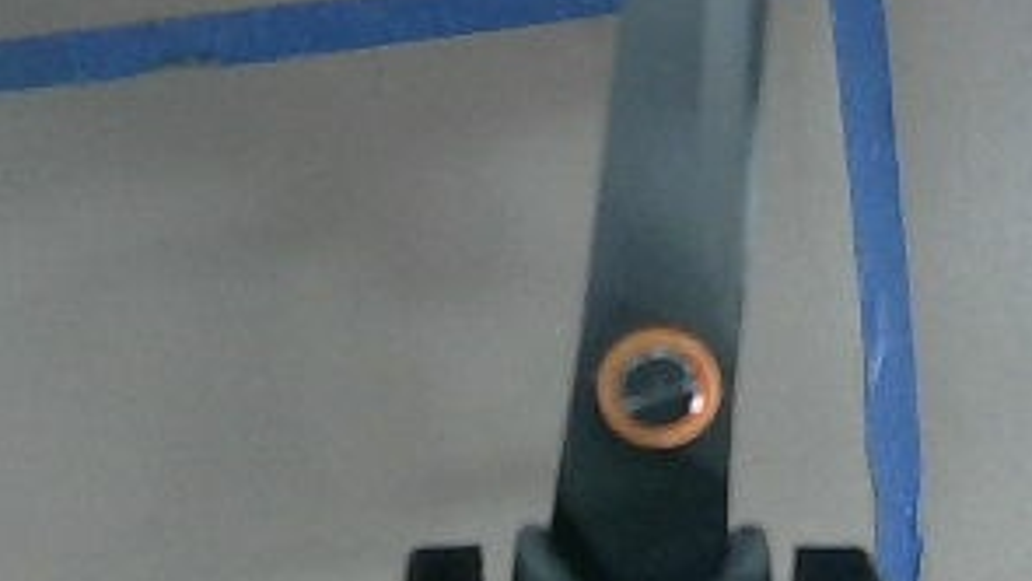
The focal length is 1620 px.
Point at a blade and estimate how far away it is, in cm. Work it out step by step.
Position in the image: (634, 505)
Edges: (625, 10), (761, 21)
Apparent size = sqrt((761 - 625)**2 + (21 - 10)**2) = 136 px
Real size ~ 1.2 cm
Depth = focal length * real size / apparent size = 1620 * 1.2 / 136 = 14.3 cm
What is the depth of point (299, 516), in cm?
32.4
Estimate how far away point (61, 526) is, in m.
0.327
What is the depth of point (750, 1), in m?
0.138
